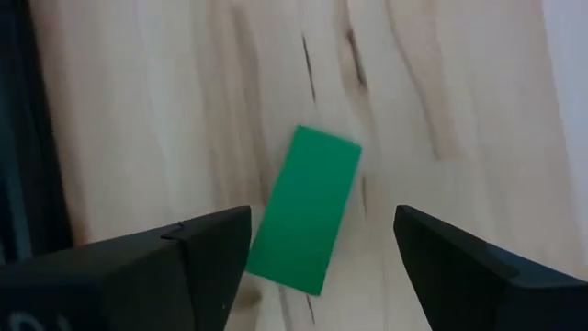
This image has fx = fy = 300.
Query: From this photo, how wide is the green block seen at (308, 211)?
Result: around 1.2 inches
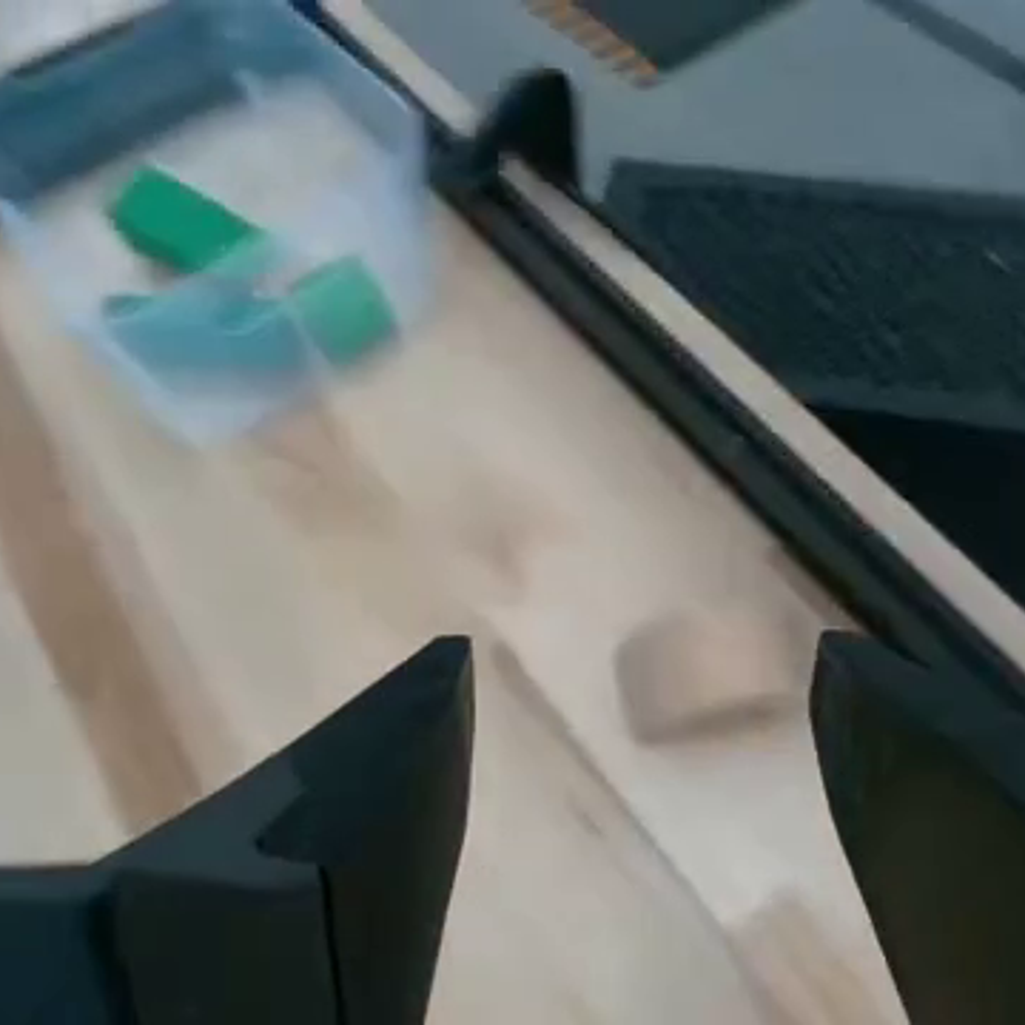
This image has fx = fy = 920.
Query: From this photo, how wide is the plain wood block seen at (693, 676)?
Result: around 2.2 inches
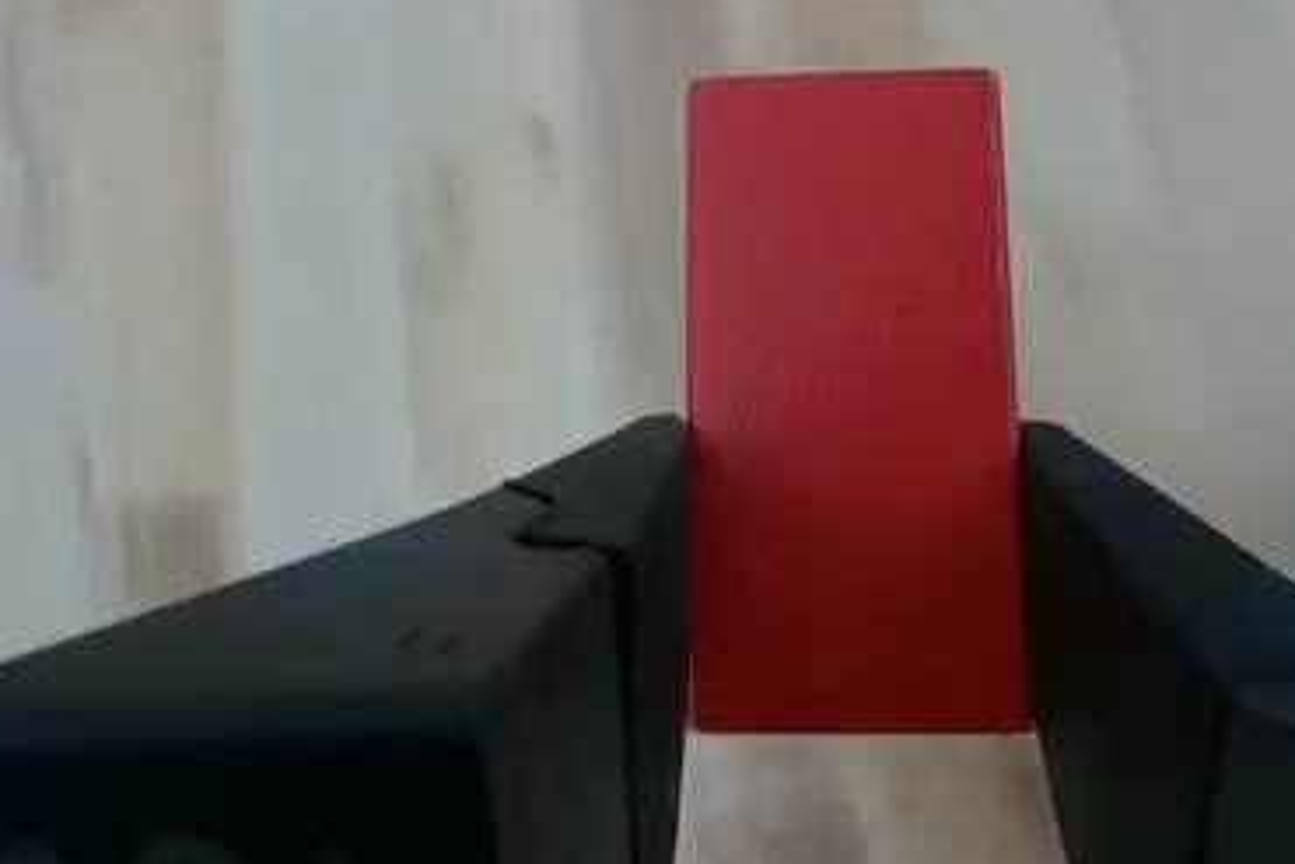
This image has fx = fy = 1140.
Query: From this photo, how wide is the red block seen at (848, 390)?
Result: around 1.2 inches
